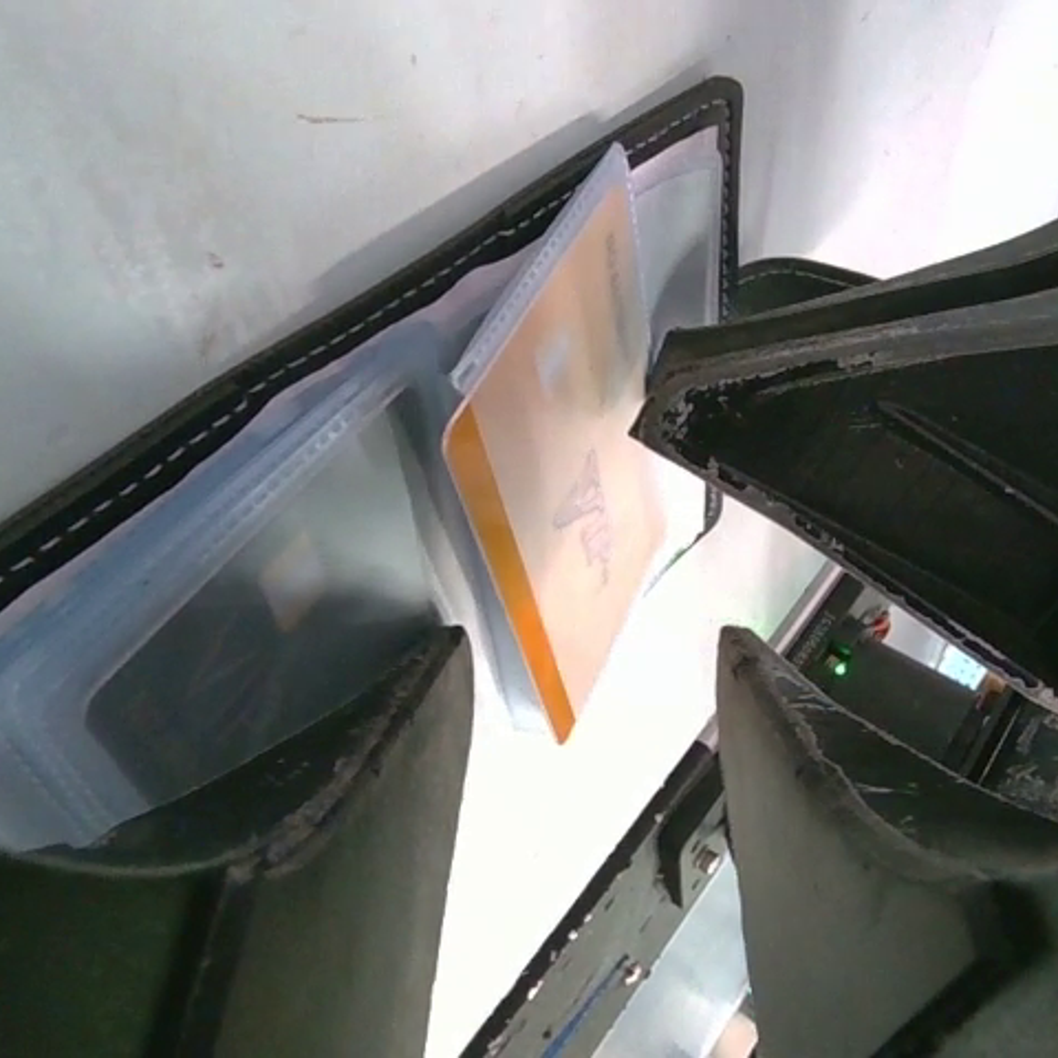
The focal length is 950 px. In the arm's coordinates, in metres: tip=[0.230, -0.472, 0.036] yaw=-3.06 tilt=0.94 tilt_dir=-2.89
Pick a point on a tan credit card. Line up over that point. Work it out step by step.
Tan credit card: pixel (556, 483)
Where the gripper would land: (512, 603)
Error right in the picture: about 0.012 m
Error up in the picture: about 0.016 m
Picture right, in the arm's axes = (cos(yaw), sin(yaw)) = (cos(-3.06), sin(-3.06)) = (-0.997, -0.082)
Picture up, in the arm's axes = (-sin(yaw), cos(yaw)) = (0.082, -0.997)
Move = error right * picture right + error up * picture up = 0.012 * (-0.997, -0.082) + 0.016 * (0.082, -0.997) = (-0.011, -0.017) m
Goal = tip + move = (0.230, -0.472) + (-0.011, -0.017) = (0.219, -0.489) m
Distance to move = sqrt((-0.011)^2 + (-0.017)^2) = 0.02025 m
Lined up already (within 0.02 m)? 0.02025 >= 0.02, so no
